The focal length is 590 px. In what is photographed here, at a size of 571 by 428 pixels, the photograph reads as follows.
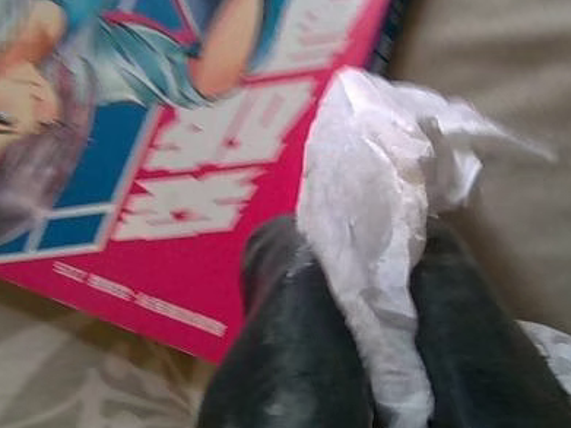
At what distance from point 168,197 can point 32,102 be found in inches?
1.94

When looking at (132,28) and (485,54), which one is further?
(132,28)

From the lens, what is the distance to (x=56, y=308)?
6.69 inches

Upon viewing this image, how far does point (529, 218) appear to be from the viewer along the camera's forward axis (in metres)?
0.137

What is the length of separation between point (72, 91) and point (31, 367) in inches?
3.01

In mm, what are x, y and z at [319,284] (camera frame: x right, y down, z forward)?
(4, 8, 66)

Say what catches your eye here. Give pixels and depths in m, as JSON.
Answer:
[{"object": "crumpled white tissue", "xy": [380, 167], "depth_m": 0.085}]

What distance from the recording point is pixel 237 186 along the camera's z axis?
149mm

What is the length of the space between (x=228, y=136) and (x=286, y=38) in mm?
29

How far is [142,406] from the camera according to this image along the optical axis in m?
0.162

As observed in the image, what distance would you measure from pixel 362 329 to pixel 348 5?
4.19 inches

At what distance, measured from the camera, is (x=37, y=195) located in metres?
0.165

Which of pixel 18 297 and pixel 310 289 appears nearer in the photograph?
pixel 310 289

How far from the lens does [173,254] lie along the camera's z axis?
15.1 centimetres

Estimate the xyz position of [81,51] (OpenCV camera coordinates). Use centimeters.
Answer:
(-5.5, -4.4, 16.7)

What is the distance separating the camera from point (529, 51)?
0.140 meters

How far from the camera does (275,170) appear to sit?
14.6cm

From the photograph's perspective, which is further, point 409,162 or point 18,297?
point 18,297
